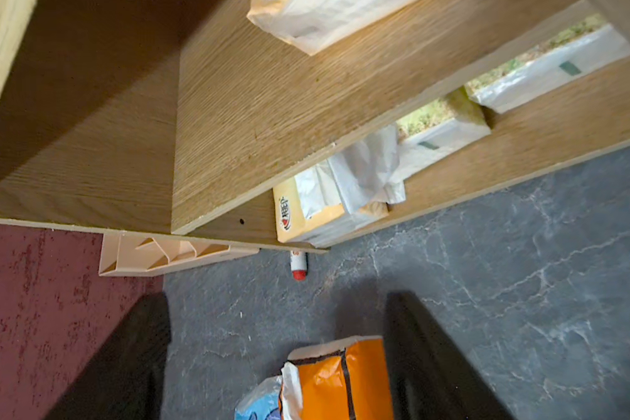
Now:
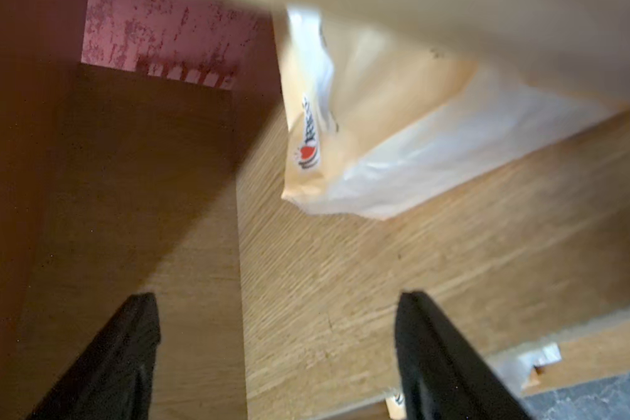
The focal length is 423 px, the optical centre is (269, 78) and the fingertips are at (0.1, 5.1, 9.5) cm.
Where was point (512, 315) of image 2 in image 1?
[383, 97]
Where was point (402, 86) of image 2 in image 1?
out of view
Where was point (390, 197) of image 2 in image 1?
[323, 22]
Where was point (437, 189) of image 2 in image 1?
[353, 22]
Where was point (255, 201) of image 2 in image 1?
[198, 64]
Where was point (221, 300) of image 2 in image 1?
[159, 137]
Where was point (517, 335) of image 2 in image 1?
[383, 107]
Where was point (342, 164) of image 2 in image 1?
out of view
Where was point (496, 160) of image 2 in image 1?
[394, 0]
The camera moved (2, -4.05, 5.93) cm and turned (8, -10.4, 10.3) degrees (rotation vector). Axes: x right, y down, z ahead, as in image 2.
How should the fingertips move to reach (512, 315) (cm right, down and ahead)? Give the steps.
Match in image 1: (383, 97)
Lens distortion: small
With the camera's turn undone = (383, 97) rotated by (-8, 10.4, -10.3) degrees = (480, 130)
Parallax in y = 130 - 315 = -185 px
Pixels from centre = 130 - 78 = 52 px
Depth = (focal length * move down - pixels from centre * move ahead) / parallax = (423 * (-4.05) - 52 * 5.93) / (-185) = (-1713.15 - 308.36) / (-185) = -2021.51 / (-185) = 10.9 cm
Right of the camera: about 6.3 cm
Down from the camera: about 5.7 cm
From the fingertips = (right, down, depth) - fingertips = (6.3, 5.7, 10.9) - (0.1, 5.1, 9.5) = (6.2, 0.6, 1.4) cm
Would the fingertips close on that exact spot? no
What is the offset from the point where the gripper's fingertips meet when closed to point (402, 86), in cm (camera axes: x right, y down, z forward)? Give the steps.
Match in image 1: out of view, so can't triangulate
Depth by eye: about 10.9 cm
Right of the camera = (x - centre x) * depth / focal length = (402 - 269) * 10.9 / 423 = 3.4 cm
Down from the camera = (y - centre y) * depth / focal length = (86 - 78) * 10.9 / 423 = 0.2 cm
From the fingertips = (right, down, depth) - fingertips = (3.4, 0.2, 10.9) - (0.1, 5.1, 9.5) = (3.3, -4.9, 1.4) cm
Would the fingertips close on that exact spot? no
